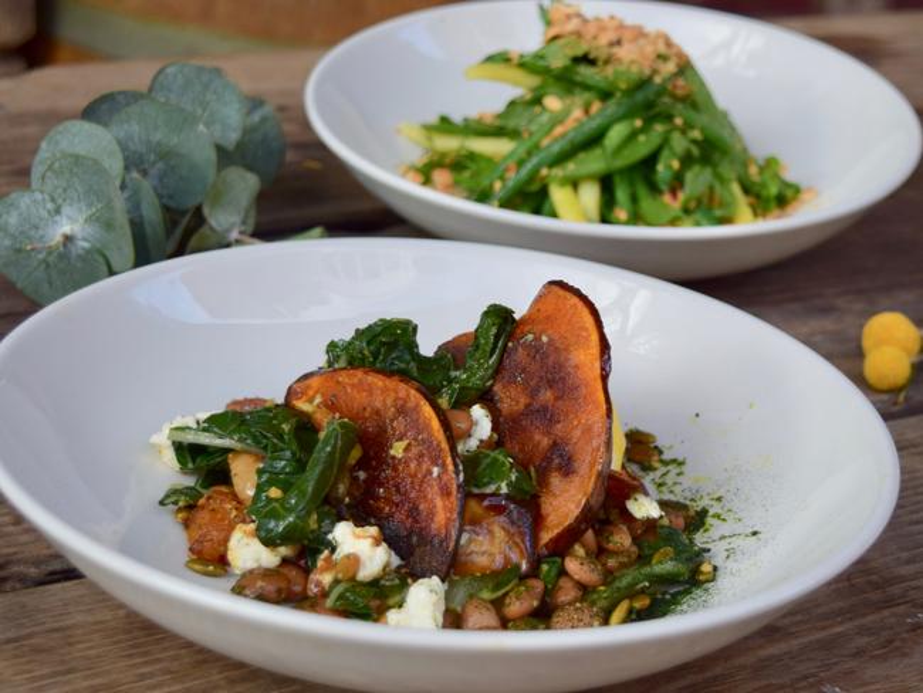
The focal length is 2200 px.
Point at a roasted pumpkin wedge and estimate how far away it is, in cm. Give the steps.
Pixel: (557, 409)
Edges: (551, 281), (565, 548)
Apparent size = √((565 − 551)² + (548 − 281)²) = 267 px
Actual size ≈ 8.3 cm
Distance = focal length × actual size / apparent size = 2200 × 8.3 / 267 = 68.4 cm
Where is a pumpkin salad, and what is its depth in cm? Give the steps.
Pixel: (442, 482)
Edges: (161, 456), (702, 511)
Apparent size = √((702 − 161)² + (511 − 456)²) = 544 px
Actual size ≈ 16.5 cm
Distance = focal length × actual size / apparent size = 2200 × 16.5 / 544 = 66.7 cm
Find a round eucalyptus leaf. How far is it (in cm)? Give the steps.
Pixel: (166, 151)
Edges: (128, 107), (203, 198)
Apparent size = √((203 − 128)² + (198 − 107)²) = 118 px
Actual size ≈ 4.6 cm
Distance = focal length × actual size / apparent size = 2200 × 4.6 / 118 = 85.8 cm
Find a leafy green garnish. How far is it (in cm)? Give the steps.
Pixel: (425, 368)
Edges: (327, 352), (501, 357)
Apparent size = √((501 − 327)² + (357 − 352)²) = 174 px
Actual size ≈ 5.6 cm
Distance = focal length × actual size / apparent size = 2200 × 5.6 / 174 = 70.8 cm
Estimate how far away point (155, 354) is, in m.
0.75
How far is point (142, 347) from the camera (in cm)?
75.2
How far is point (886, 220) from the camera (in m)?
1.02
